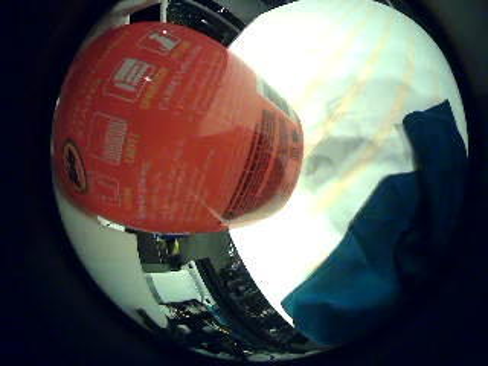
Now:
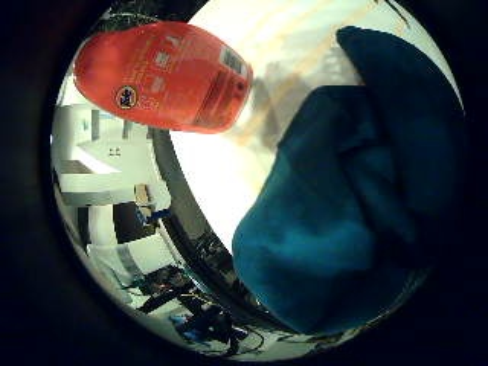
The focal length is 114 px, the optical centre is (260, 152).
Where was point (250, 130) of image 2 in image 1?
[318, 206]
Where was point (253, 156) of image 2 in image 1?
[319, 231]
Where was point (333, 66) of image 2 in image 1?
[395, 148]
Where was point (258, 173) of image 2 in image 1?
[321, 245]
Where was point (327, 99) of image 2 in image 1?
[395, 199]
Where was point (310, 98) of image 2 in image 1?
[382, 192]
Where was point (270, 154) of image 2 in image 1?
[336, 231]
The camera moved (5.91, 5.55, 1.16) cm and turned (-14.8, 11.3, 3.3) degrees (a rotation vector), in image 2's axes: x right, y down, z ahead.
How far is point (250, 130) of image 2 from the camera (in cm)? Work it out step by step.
In image 1: (318, 206)
Lens distortion: too large to triangulate
Depth ≈ 13.8 cm
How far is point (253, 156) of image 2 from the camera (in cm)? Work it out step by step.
In image 1: (319, 231)
Lens distortion: too large to triangulate
Depth ≈ 13.5 cm
